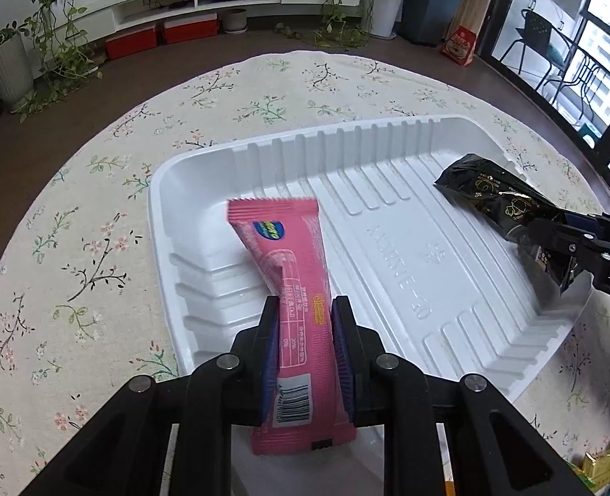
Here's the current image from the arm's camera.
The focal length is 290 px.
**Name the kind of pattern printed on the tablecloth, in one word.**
Floral

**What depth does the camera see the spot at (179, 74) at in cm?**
116.5 cm.

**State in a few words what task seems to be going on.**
Moving snack packets with grippers

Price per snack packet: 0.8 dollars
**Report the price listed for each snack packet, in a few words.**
0.8 dollars

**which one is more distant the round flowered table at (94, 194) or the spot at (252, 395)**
The round flowered table at (94, 194).

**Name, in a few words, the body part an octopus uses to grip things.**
Its suckered arms

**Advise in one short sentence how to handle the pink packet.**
Grip it gently by its sides so the contents aren't crushed.

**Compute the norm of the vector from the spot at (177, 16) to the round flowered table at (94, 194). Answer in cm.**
187.5 cm.

